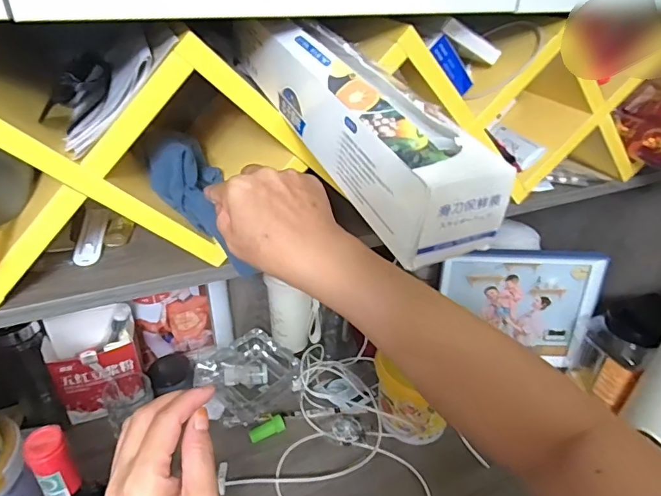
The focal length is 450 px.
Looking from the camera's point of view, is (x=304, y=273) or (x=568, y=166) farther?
(x=568, y=166)

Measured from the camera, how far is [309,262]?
1.021 feet

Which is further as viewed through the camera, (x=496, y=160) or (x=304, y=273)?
(x=304, y=273)

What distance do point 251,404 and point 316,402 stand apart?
109 mm

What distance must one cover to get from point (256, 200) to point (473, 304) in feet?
1.923

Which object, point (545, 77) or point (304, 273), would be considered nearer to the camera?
point (304, 273)

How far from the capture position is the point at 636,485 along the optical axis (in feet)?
0.825

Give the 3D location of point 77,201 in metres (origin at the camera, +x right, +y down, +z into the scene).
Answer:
(-0.201, -0.037, 0.357)

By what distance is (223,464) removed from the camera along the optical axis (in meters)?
0.665

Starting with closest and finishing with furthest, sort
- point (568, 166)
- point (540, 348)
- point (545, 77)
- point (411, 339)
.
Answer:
point (411, 339), point (545, 77), point (568, 166), point (540, 348)

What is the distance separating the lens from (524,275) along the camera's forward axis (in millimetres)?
781

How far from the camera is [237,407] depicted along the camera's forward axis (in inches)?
28.94

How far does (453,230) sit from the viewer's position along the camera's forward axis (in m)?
0.239

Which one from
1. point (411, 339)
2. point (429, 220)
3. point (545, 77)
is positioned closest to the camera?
point (429, 220)

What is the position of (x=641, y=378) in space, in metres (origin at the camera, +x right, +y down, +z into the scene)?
(0.470, 0.198, 0.695)

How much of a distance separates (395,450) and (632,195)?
548mm

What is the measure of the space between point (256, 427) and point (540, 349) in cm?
54.0

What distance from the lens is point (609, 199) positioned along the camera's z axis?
76.5 cm

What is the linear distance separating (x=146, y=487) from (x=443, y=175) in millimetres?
246

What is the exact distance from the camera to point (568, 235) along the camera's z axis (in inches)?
33.77

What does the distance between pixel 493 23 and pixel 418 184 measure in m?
0.367

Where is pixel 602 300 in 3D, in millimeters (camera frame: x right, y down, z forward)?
(471, 91, 790)

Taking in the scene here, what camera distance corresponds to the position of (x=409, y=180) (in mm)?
230
